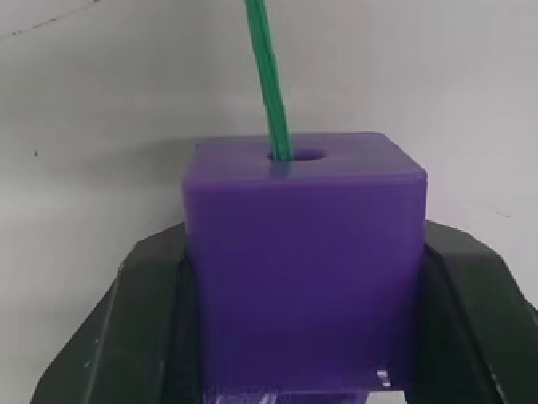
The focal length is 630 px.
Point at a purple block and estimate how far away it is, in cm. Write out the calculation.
Location: (305, 246)
Endpoints: (193, 265), (420, 261)
Size in the image = sqrt((420 - 193)^2 + (265 - 261)^2) = 227 px
True size ≈ 2.8 cm
Depth = focal length * true size / size in the image = 630 * 2.8 / 227 = 7.8 cm
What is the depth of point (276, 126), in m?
0.09
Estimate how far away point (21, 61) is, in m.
0.11
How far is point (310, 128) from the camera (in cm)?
10.8
